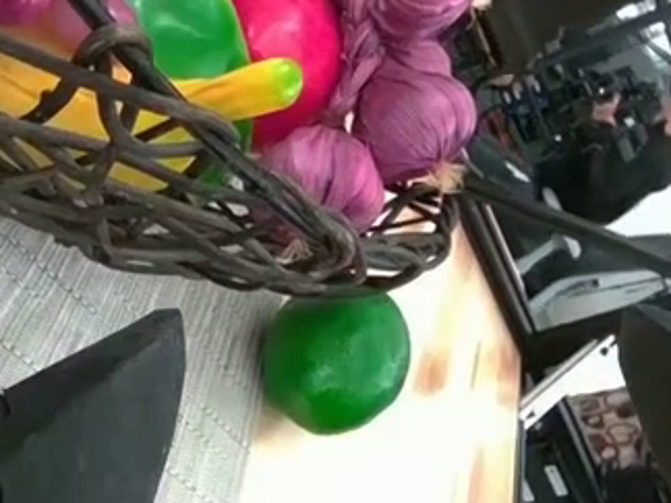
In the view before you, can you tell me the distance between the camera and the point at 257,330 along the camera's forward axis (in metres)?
0.323

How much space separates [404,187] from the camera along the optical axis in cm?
25.5

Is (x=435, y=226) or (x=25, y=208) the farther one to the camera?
(x=435, y=226)

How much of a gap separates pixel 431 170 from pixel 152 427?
17.7 cm

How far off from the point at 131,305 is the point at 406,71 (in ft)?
0.443

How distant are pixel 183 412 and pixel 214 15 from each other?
146 millimetres

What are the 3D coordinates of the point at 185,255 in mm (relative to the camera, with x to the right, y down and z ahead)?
(-39, 1, 175)

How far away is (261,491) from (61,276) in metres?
0.126

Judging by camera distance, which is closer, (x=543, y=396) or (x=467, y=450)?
(x=467, y=450)

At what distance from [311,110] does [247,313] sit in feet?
0.364

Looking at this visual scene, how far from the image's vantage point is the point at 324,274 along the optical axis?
173mm

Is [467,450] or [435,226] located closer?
[435,226]

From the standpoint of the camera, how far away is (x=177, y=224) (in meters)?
0.154

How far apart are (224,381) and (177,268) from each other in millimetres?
97

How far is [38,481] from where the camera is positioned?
67mm

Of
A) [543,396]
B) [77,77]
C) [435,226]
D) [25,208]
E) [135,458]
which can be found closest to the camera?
[135,458]

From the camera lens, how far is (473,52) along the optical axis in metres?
0.707

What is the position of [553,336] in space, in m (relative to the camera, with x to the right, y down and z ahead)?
(0.259, 0.100, 0.796)

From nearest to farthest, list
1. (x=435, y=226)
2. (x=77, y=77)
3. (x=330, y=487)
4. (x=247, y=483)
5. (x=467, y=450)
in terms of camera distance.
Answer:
(x=77, y=77) → (x=435, y=226) → (x=247, y=483) → (x=330, y=487) → (x=467, y=450)

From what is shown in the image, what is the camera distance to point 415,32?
25.2 centimetres

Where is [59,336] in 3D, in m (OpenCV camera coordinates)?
(-0.089, 0.027, 0.217)

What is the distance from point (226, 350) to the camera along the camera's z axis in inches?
11.61

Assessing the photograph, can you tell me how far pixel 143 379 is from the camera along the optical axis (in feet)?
0.292
